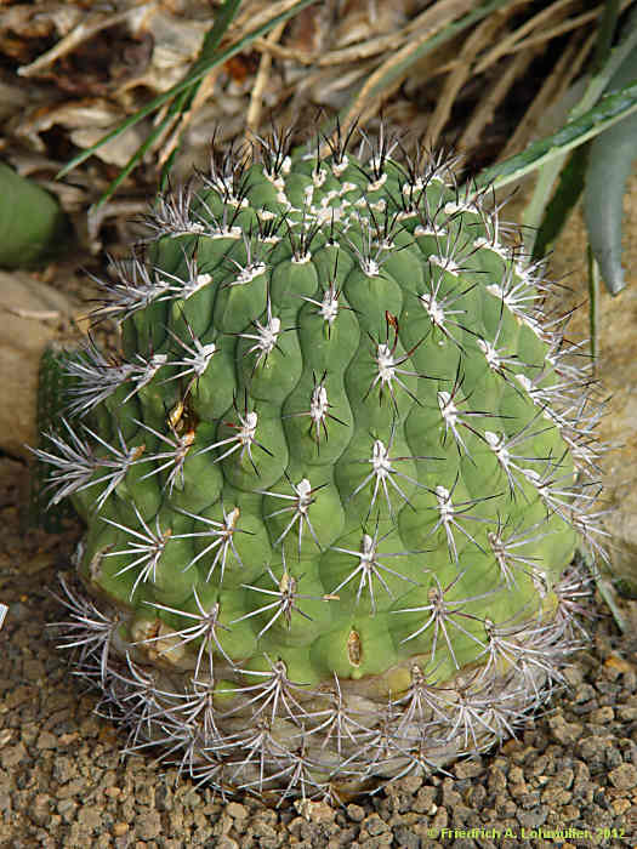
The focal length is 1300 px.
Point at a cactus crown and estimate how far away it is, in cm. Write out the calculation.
Location: (324, 471)
Edge pixels: (314, 791), (339, 141)
Size in pixels = √((339 − 314)² + (791 − 141)²) = 650 px
Real size ≈ 18.0 cm
Distance from the camera = focal length × real size ÷ size in pixels = 1300 × 18.0 ÷ 650 = 36.0 cm
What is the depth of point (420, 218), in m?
0.375
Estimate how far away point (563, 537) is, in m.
0.383
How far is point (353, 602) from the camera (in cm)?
34.9
